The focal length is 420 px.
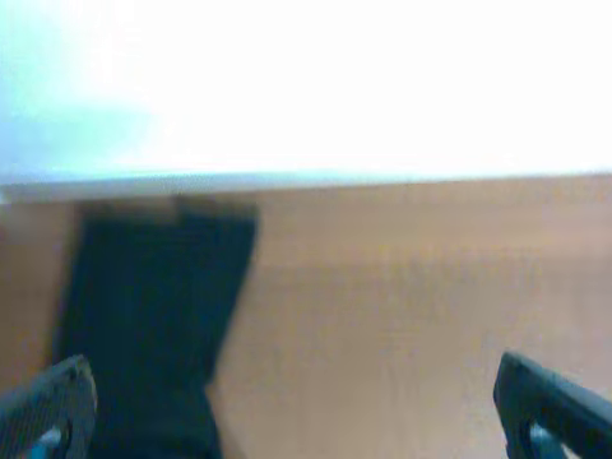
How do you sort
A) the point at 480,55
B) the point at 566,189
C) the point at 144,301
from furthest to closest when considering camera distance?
the point at 566,189 > the point at 144,301 > the point at 480,55

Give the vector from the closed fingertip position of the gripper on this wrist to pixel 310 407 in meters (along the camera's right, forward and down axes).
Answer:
(0.008, 0.390, 0.175)

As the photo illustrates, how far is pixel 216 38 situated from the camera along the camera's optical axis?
1.287 ft

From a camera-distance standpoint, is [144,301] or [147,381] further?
[144,301]

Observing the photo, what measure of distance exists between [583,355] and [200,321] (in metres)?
0.470

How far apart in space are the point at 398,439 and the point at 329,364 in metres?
0.112

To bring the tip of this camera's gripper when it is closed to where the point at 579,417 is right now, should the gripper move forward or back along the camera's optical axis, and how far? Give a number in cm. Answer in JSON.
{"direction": "back", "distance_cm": 2.7}

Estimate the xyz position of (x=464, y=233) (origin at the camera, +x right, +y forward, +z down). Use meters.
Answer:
(0.220, 0.578, 0.006)

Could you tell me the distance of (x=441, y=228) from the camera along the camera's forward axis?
58.3 centimetres

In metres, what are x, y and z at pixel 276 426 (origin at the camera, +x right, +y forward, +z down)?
(-0.035, 0.477, 0.228)

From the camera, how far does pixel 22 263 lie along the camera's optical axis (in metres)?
0.597

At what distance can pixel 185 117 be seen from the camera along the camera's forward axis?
0.486 metres

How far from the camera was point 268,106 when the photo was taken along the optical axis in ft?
1.548

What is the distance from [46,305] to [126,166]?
222 mm

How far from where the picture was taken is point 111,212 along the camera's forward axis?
0.628 m

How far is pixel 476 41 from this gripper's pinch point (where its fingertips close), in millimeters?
409

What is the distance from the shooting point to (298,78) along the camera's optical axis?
43.7 cm

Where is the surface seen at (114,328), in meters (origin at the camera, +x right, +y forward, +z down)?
(-0.252, 0.536, 0.130)

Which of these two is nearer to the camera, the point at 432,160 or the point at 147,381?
the point at 147,381

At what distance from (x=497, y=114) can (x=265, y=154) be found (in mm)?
289

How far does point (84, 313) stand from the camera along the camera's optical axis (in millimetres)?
549

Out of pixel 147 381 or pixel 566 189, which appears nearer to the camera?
pixel 147 381

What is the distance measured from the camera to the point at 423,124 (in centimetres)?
50.4

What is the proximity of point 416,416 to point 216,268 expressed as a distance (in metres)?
0.311

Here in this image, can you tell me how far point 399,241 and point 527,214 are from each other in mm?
185

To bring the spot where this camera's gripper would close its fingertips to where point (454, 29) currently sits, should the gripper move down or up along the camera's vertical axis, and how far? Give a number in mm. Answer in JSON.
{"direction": "up", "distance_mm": 221}

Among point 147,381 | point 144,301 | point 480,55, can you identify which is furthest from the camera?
point 144,301
